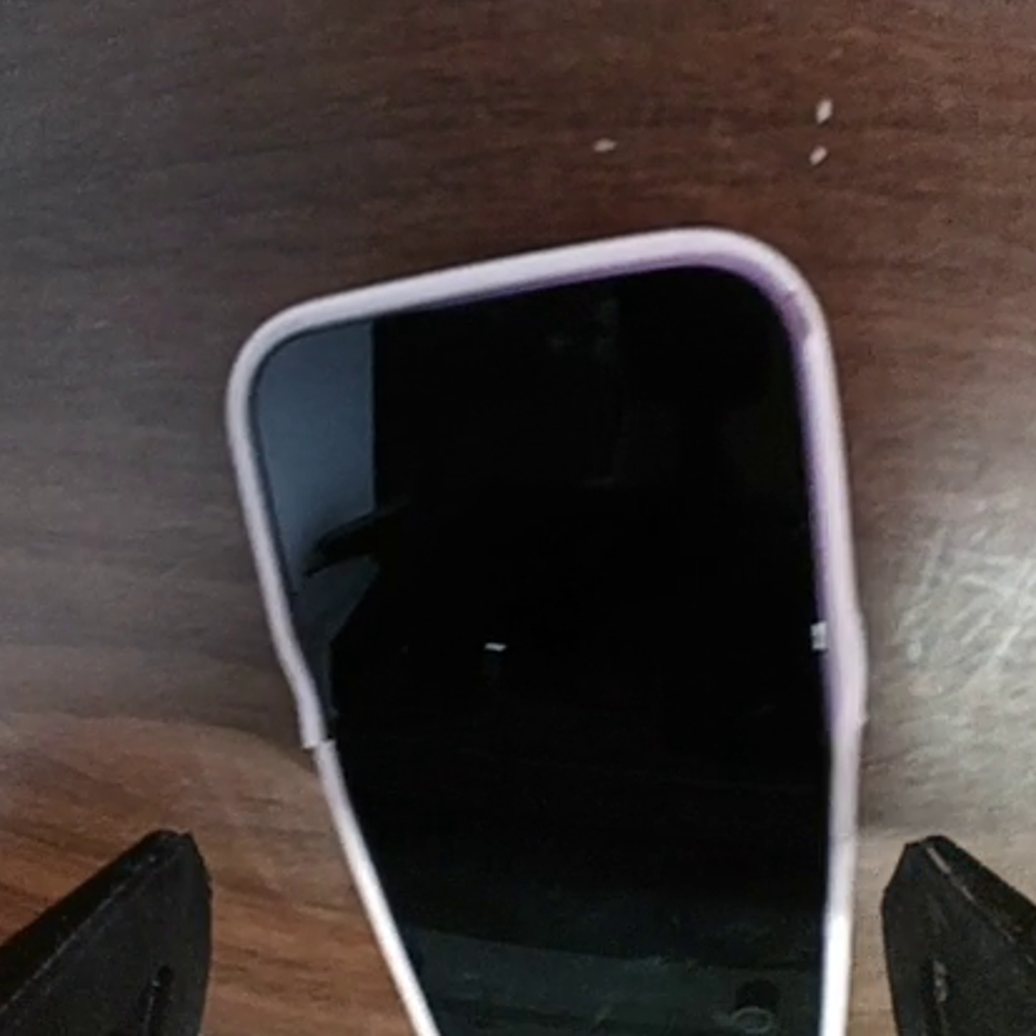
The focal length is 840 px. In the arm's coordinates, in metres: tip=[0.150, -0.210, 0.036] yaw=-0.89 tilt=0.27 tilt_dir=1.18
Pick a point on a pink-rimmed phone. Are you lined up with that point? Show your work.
Pink-rimmed phone: pixel (569, 636)
Where the gripper would land: (568, 802)
Gap right in the image ≈ -0.001 m
Gap up in the image ≈ 0.026 m
Image right, in the arm's axes = (cos(yaw), sin(yaw)) = (cos(-0.89), sin(-0.89)) = (0.629, -0.777)
Image up, in the arm's axes = (-sin(yaw), cos(yaw)) = (0.777, 0.629)
Move = gap right × image right + gap up × image up = -0.001 × (0.629, -0.777) + 0.026 × (0.777, 0.629) = (0.020, 0.017) m
New position = tip + move = (0.150, -0.210) + (0.020, 0.017) = (0.170, -0.193) m
Distance to move = √(0.020² + 0.017²) = 0.026 m
Lined up (within 0.02 m)? 0.026 ≥ 0.02, so no
